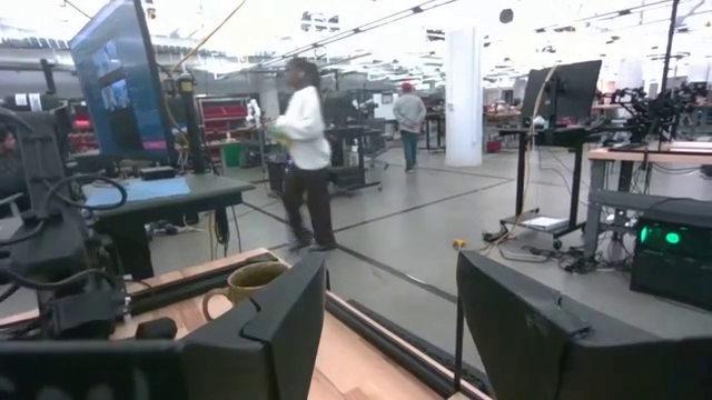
Which of these two is further from the camera: the spot at (507,26), the spot at (50,33)? the spot at (507,26)
farther from camera: the spot at (553,328) than the spot at (298,139)? Answer yes or no. no
Ranking the spot at (523,29) and the spot at (616,255) by distance from the camera, which comes out farther? the spot at (523,29)
Does the gap between the lens and the spot at (625,242) exceed 20 ft? Answer yes or no. no
